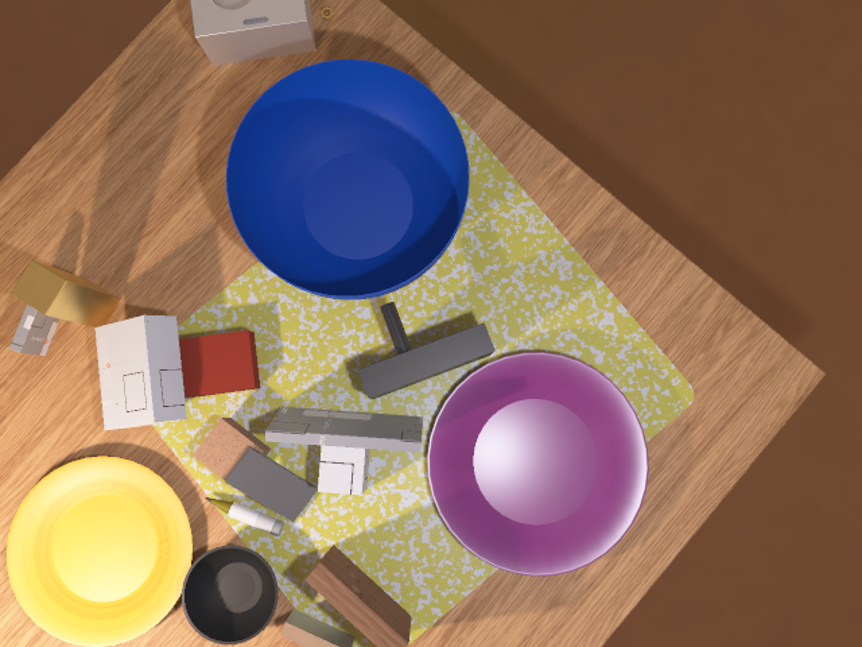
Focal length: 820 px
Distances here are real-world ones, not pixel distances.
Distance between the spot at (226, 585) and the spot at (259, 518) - 0.08 m
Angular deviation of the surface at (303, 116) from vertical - 30°
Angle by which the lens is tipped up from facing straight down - 6°
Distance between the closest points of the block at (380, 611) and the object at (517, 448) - 0.10 m
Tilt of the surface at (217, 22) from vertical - 90°
